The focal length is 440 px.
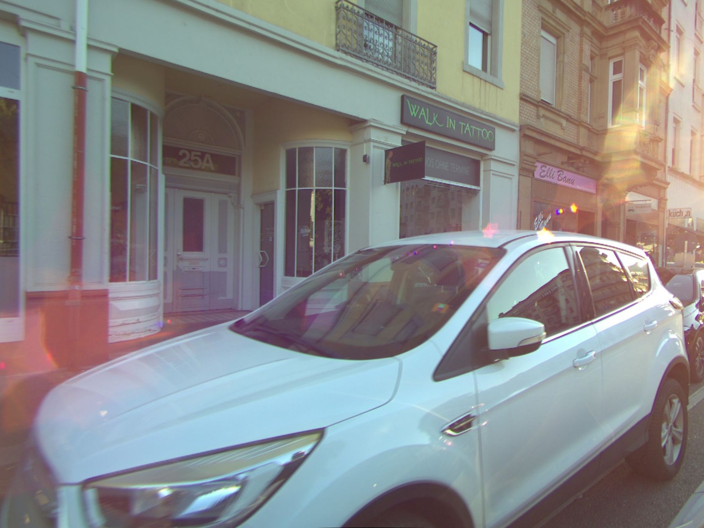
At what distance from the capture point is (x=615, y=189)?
1409cm

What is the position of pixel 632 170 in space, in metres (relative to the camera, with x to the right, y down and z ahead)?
(8.52, -2.73, 12.84)

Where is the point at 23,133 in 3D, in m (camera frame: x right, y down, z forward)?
(-3.51, -1.34, 4.84)

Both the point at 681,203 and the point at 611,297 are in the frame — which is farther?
the point at 681,203

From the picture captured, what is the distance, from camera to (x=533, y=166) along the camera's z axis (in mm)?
10848

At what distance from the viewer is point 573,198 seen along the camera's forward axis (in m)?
12.3

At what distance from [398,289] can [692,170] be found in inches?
912

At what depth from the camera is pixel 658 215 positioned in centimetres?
1696

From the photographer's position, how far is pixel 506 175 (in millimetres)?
10359

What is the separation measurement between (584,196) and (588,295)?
11138mm

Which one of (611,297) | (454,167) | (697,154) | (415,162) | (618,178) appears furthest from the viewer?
(697,154)

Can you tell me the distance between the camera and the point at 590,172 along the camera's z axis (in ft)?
42.5

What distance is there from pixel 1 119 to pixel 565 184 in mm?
12062

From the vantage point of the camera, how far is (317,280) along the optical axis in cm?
287

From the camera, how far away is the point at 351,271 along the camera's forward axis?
300 centimetres

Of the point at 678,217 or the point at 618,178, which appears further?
the point at 678,217

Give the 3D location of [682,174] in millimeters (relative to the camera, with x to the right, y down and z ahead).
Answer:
(14742, -3853, 18790)

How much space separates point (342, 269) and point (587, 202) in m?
12.4

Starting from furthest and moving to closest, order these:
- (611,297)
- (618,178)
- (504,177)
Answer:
1. (618,178)
2. (504,177)
3. (611,297)

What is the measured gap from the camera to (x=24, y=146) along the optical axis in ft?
15.8

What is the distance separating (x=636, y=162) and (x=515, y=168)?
5.10 m

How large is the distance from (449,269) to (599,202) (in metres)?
13.6

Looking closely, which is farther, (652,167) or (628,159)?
(652,167)
